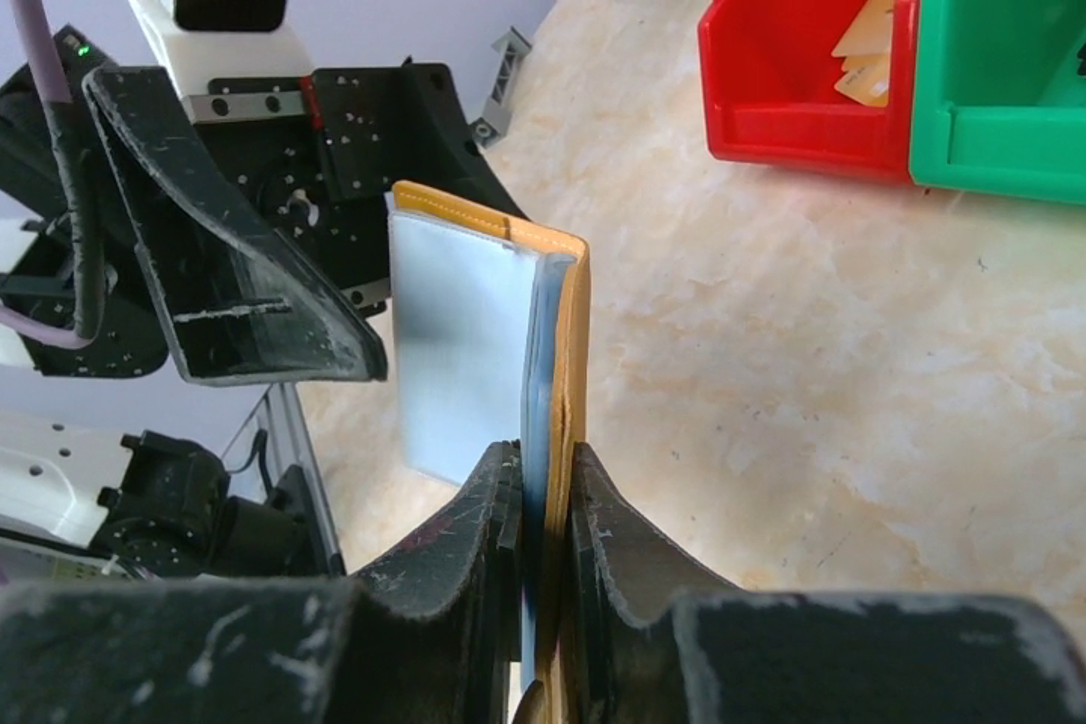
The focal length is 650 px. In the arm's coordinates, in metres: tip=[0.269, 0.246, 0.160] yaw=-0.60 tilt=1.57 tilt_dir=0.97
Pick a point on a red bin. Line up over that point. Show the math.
Red bin: pixel (782, 121)
Spot straight below the gripper: (823, 620)
Offset right in the image ≈ 0.059 m, ignoring height (the point only appears left of the landing spot because of the viewpoint)
Offset up in the image ≈ 0.204 m
Image right, in the arm's axes = (cos(yaw), sin(yaw)) = (cos(-0.60), sin(-0.60)) = (0.825, -0.565)
Image up, in the arm's axes = (-sin(yaw), cos(yaw)) = (0.565, 0.825)
Move = offset right × image right + offset up × image up = 0.059 × (0.825, -0.565) + 0.204 × (0.565, 0.825) = (0.164, 0.135) m
Goal = tip + move = (0.269, 0.246) + (0.164, 0.135) = (0.433, 0.381) m
Distance to move = √(0.164² + 0.135²) = 0.212 m
Lined up before moving (within 0.02 m)? 0.212 ≥ 0.02, so no
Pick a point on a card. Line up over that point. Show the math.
Card: pixel (866, 38)
Spot straight below the gripper: (823, 620)
Offset right in the image ≈ 0.109 m
Offset up in the image ≈ 0.270 m
Image right, in the arm's axes = (cos(yaw), sin(yaw)) = (cos(-0.60), sin(-0.60)) = (0.825, -0.565)
Image up, in the arm's axes = (-sin(yaw), cos(yaw)) = (0.565, 0.825)
Move = offset right × image right + offset up × image up = 0.109 × (0.825, -0.565) + 0.270 × (0.565, 0.825) = (0.242, 0.161) m
Goal = tip + move = (0.269, 0.246) + (0.242, 0.161) = (0.511, 0.407) m
Distance to move = √(0.242² + 0.161²) = 0.291 m
Lined up before moving (within 0.02 m)? 0.291 ≥ 0.02, so no
